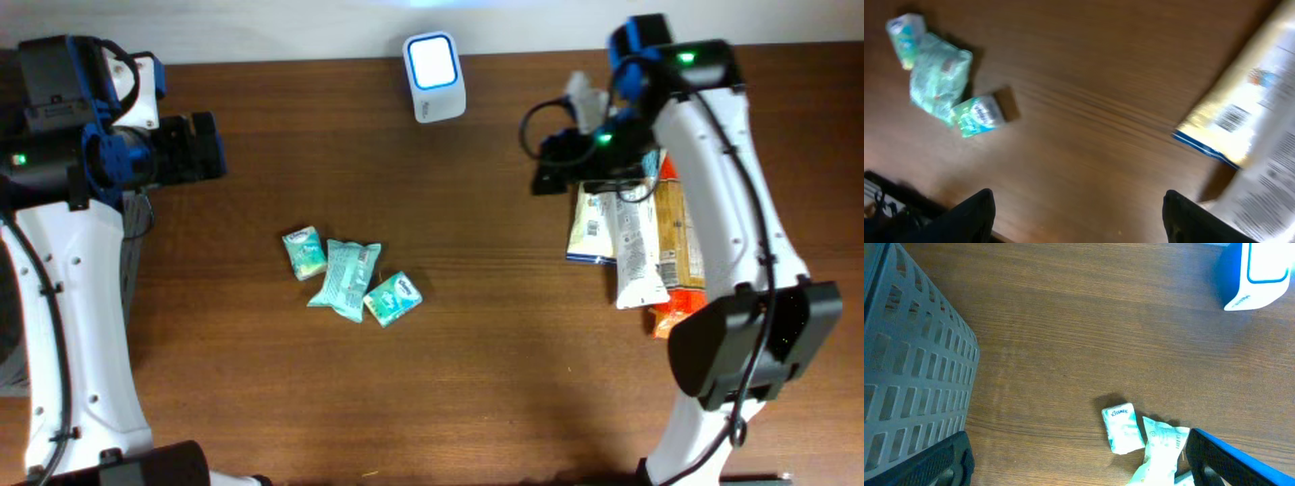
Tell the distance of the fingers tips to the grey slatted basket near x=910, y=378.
19.2 cm
